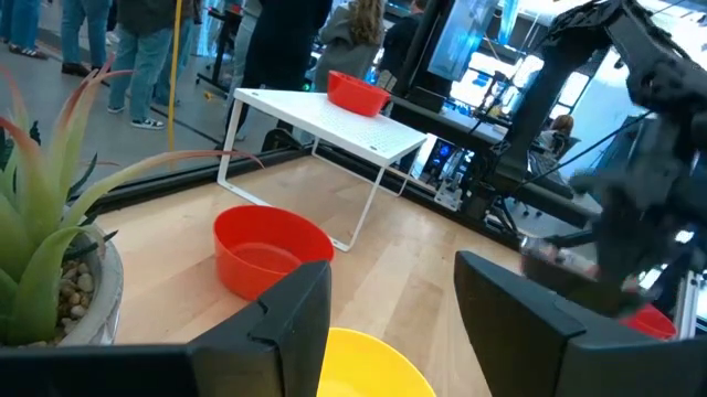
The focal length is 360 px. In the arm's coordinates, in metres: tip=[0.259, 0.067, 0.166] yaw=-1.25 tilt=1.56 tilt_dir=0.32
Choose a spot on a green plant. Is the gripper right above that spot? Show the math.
Green plant: pixel (40, 229)
Where the gripper would land: below the image
Offset right in the image ≈ -0.142 m
Offset up in the image ≈ 0.054 m
Image right, in the arm's axes = (cos(yaw), sin(yaw)) = (cos(-1.25), sin(-1.25)) = (0.315, -0.949)
Image up, in the arm's axes = (-sin(yaw), cos(yaw)) = (0.949, 0.315)
Move = offset right × image right + offset up × image up = -0.142 × (0.315, -0.949) + 0.054 × (0.949, 0.315) = (0.007, 0.152) m
Target = tip + move = (0.259, 0.067) + (0.007, 0.152) = (0.266, 0.219) m
Length of the move = √(0.007² + 0.152²) = 0.152 m
Lined up (within 0.02 m)? 0.152 ≥ 0.02, so no
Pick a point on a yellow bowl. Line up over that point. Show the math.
Yellow bowl: pixel (367, 371)
Where the gripper would land: below the image
Offset right in the image ≈ 0.053 m
Offset up in the image ≈ 0.108 m
Image right, in the arm's axes = (cos(yaw), sin(yaw)) = (cos(-1.25), sin(-1.25)) = (0.315, -0.949)
Image up, in the arm's axes = (-sin(yaw), cos(yaw)) = (0.949, 0.315)
Move = offset right × image right + offset up × image up = 0.053 × (0.315, -0.949) + 0.108 × (0.949, 0.315) = (0.119, -0.016) m
Target = tip + move = (0.259, 0.067) + (0.119, -0.016) = (0.378, 0.051) m
Length of the move = √(0.119² + (-0.016)²) = 0.120 m
Lined up before moving (within 0.02 m)? 0.120 ≥ 0.02, so no
